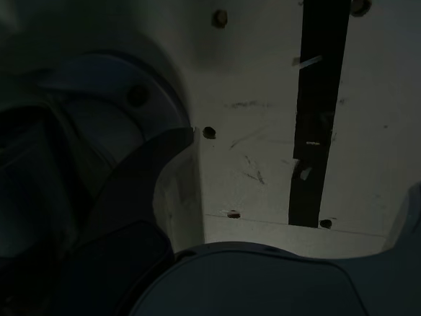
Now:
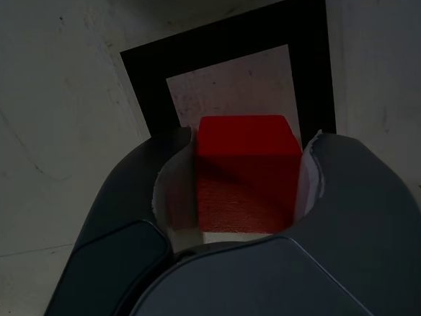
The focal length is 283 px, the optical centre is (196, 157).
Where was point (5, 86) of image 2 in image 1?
out of view
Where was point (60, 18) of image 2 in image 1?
out of view
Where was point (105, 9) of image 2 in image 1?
out of view
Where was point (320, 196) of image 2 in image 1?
on the gripper
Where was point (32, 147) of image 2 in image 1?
out of view
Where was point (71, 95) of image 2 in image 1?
out of view
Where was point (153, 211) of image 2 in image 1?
on the gripper
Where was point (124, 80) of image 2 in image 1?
out of view
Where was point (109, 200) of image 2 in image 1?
on the gripper
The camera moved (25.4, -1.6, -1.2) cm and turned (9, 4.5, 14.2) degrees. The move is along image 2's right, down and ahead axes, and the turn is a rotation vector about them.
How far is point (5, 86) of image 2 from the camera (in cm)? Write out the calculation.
In image 1: out of view, so can't triangulate
Estimated depth ≈ 15.0 cm
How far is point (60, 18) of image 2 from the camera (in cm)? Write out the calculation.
In image 1: out of view, so can't triangulate
Estimated depth ≈ 13.3 cm
